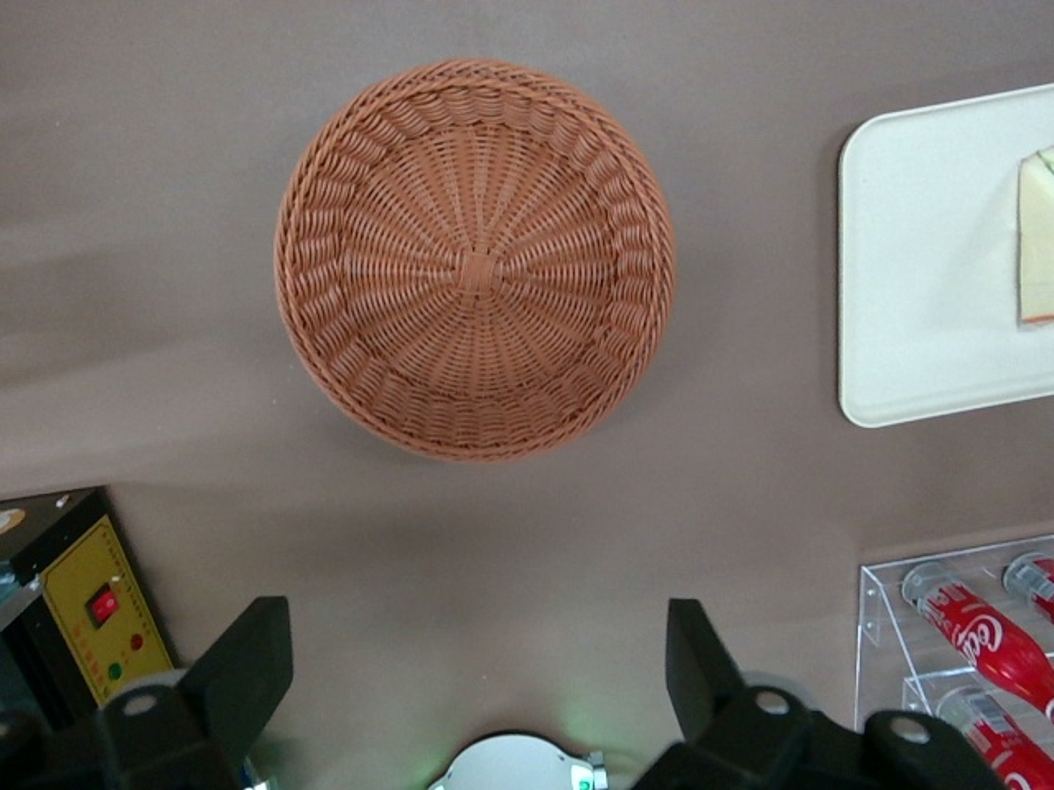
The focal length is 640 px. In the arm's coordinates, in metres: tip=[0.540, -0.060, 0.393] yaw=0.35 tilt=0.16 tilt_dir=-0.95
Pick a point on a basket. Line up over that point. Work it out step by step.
Basket: at (475, 257)
Spot straight below the gripper: (492, 320)
Error right in the picture ≈ -0.012 m
Error up in the picture ≈ 0.050 m
Picture right, in the arm's axes = (cos(yaw), sin(yaw)) = (cos(0.35), sin(0.35)) = (0.939, 0.343)
Picture up, in the arm's axes = (-sin(yaw), cos(yaw)) = (-0.343, 0.939)
Move = error right × picture right + error up × picture up = -0.012 × (0.939, 0.343) + 0.050 × (-0.343, 0.939) = (-0.028, 0.043) m
Goal = tip + move = (0.540, -0.060) + (-0.028, 0.043) = (0.512, -0.017) m
Length of the move = √((-0.028)² + 0.043²) = 0.051 m
Lined up to begin with (within 0.02 m)? 0.051 ≥ 0.02, so no
